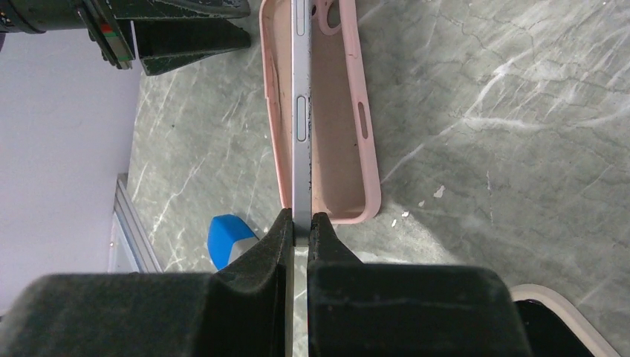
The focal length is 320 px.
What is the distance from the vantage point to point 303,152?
12.3 centimetres

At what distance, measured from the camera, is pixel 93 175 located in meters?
0.50

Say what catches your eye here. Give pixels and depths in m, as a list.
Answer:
- open case [338,134]: 0.192 m

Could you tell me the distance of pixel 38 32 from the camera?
207mm

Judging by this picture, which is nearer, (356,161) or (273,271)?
(273,271)

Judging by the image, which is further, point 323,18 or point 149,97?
point 149,97

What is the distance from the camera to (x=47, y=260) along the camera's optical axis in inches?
21.26

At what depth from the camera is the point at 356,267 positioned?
3.5 cm

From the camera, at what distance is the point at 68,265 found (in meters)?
0.57

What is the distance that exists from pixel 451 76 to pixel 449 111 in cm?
1.5

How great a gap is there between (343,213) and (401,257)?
4.2cm

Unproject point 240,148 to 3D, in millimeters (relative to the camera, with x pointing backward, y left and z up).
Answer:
(-268, 67, 24)

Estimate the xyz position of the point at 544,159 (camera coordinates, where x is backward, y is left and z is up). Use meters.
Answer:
(-0.121, -0.085, 0.007)

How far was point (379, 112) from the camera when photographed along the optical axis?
17.1 centimetres

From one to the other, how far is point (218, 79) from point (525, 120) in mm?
240

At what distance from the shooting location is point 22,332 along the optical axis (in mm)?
30

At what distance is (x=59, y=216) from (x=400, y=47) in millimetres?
586
